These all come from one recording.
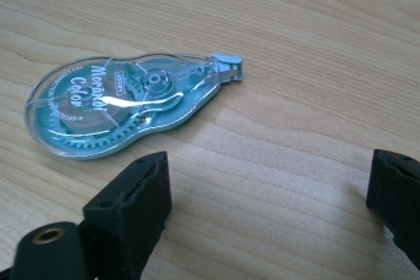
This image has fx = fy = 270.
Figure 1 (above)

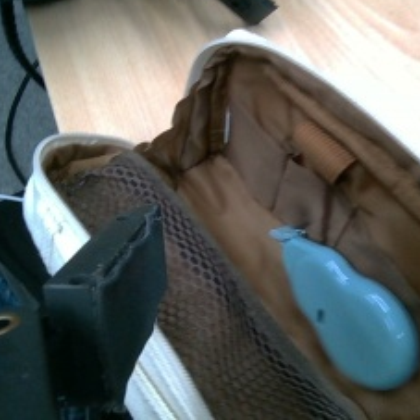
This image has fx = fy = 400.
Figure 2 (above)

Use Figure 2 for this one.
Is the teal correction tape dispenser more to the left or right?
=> right
